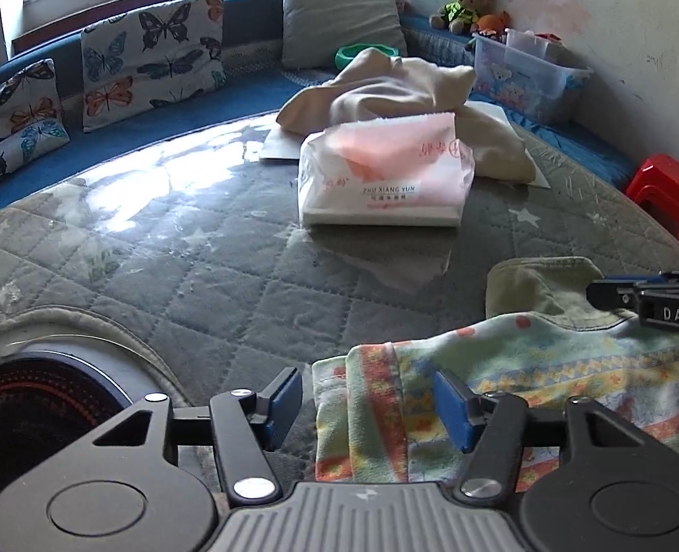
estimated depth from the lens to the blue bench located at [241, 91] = 1.354 m
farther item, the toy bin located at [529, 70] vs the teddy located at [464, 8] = The teddy
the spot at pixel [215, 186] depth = 0.320 m
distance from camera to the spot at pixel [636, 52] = 0.920 m
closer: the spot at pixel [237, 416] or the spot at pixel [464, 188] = The spot at pixel [237, 416]
